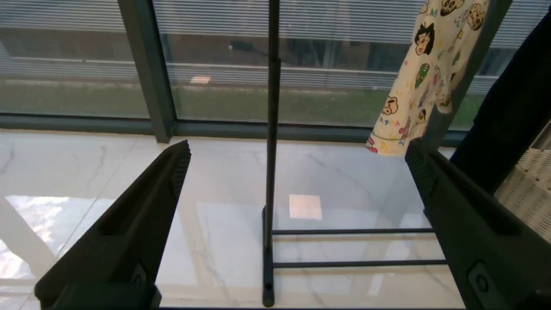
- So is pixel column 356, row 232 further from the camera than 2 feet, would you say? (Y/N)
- Y
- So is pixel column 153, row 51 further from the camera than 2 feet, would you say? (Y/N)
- Y
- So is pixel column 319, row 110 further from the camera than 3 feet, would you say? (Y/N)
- Y
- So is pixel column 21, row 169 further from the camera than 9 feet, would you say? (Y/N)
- N
